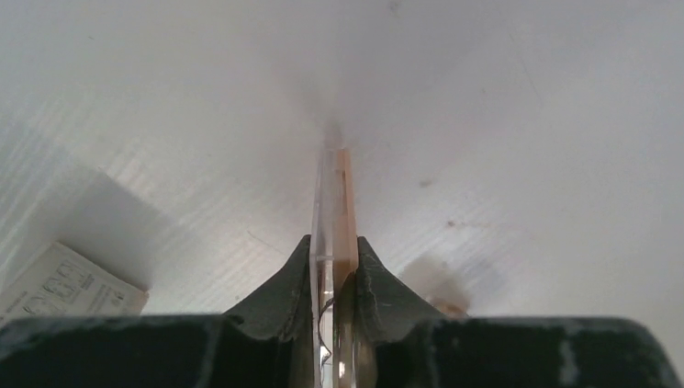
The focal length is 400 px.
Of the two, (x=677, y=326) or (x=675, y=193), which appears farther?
(x=677, y=326)

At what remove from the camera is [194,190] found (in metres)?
0.17

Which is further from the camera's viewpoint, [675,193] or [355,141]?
[675,193]

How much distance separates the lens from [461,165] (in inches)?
6.64

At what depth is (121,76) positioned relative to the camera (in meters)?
0.14

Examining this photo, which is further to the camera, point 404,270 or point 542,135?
point 404,270

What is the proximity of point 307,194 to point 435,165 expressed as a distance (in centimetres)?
5.6

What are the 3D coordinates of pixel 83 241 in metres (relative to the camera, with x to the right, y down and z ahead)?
(-0.115, 0.021, 0.174)

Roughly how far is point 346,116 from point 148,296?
0.13 m

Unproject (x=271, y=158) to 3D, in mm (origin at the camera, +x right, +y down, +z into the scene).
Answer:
(-29, -14, 161)

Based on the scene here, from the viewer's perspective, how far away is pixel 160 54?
0.14 m

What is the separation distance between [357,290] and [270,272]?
0.10 meters

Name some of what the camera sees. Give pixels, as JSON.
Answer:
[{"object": "thin clear-and-peach makeup case", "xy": [339, 195]}]

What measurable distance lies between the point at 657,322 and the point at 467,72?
0.20m

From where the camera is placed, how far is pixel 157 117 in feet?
0.49

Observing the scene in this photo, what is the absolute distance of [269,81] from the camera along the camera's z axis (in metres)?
0.14

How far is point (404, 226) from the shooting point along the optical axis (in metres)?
0.18

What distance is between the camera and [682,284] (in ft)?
0.71
